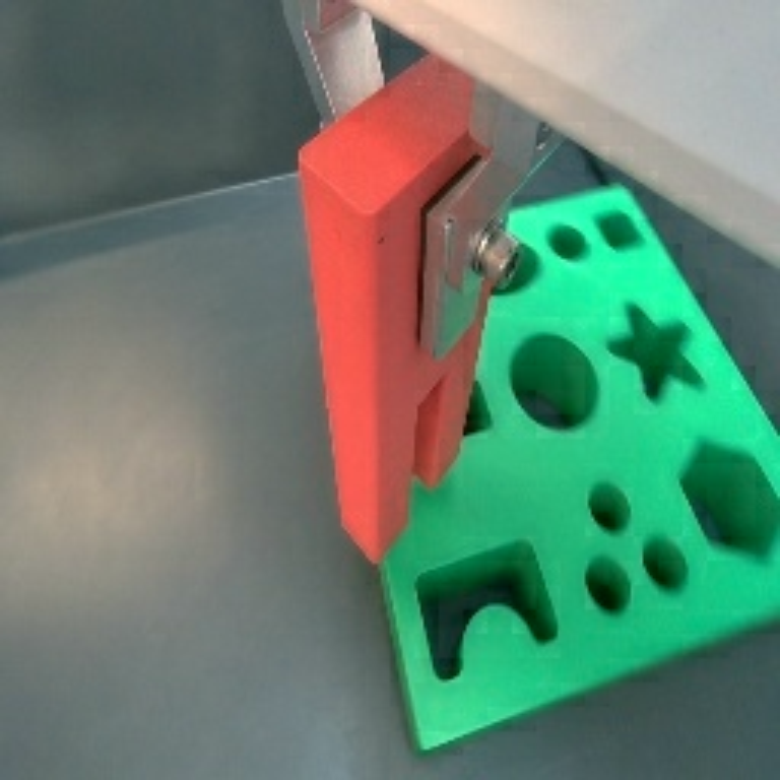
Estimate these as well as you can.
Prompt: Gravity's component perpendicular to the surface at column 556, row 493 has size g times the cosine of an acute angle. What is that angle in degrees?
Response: 1

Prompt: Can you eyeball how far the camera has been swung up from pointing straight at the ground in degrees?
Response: 33

